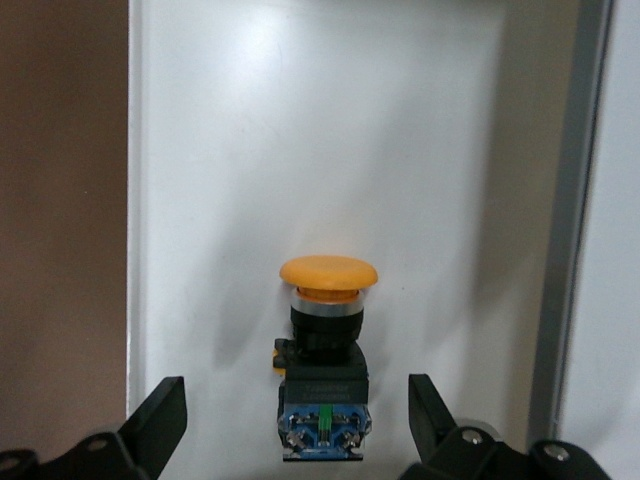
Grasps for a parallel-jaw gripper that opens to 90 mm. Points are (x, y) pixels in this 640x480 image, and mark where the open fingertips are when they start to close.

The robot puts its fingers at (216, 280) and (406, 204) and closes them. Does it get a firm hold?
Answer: No

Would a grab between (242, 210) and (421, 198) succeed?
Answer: No

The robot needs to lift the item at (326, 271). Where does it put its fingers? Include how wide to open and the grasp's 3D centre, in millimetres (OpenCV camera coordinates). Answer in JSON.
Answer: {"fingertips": [[248, 346], [381, 347]], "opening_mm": 59, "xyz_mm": [-3, 47, 171]}

